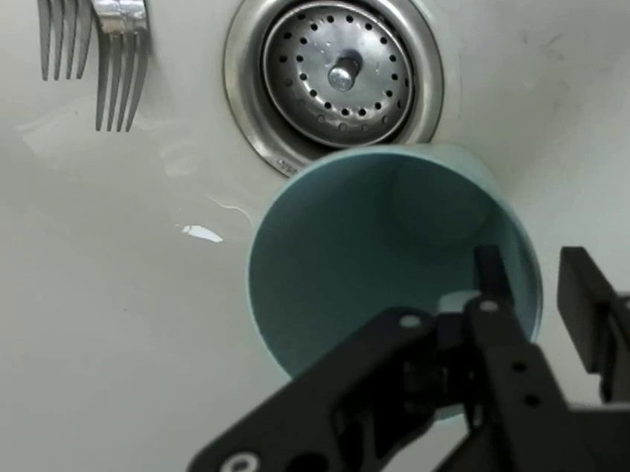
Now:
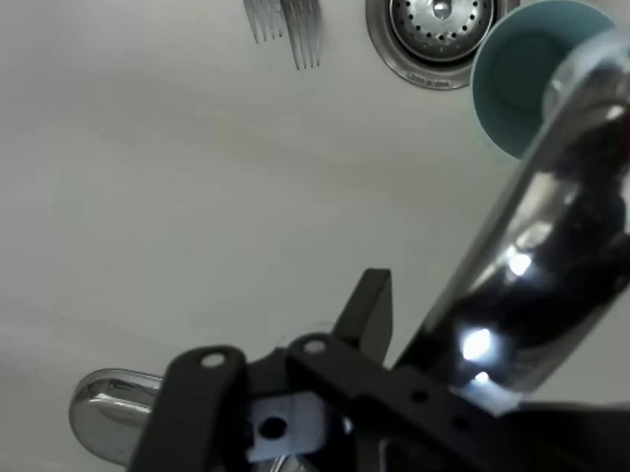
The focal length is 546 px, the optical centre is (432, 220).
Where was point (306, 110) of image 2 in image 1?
[125, 180]
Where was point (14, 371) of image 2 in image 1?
out of view
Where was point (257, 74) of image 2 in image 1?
[57, 119]
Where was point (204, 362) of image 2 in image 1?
on the gripper
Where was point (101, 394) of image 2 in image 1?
out of view
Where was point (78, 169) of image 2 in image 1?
out of view
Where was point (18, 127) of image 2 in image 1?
out of view
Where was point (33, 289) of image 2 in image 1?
out of view
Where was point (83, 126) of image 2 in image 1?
out of view
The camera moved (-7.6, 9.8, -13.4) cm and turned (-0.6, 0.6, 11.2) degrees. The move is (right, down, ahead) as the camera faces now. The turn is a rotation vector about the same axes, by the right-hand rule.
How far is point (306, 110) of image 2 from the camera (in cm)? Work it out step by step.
Same point in image 1: (125, 180)
Lens distortion: small
Without the rotation = (125, 180) rotated by (0.6, -0.6, -11.2) degrees = (115, 235)
Shift in x = 115 - 306 = -191 px
Pixels from centre = 115 - 432 = -317 px
Depth = (focal length * move right - pixels from centre * move ahead) / shift = (546 * (-7.6) - (-317) * (-13.4)) / (-191) = (-4149.6 - 4247.8) / (-191) = -8397.4 / (-191) = 44.0 cm
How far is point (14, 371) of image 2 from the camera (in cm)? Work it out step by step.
Same point in image 1: out of view, so can't triangulate
Depth ~ 29.9 cm
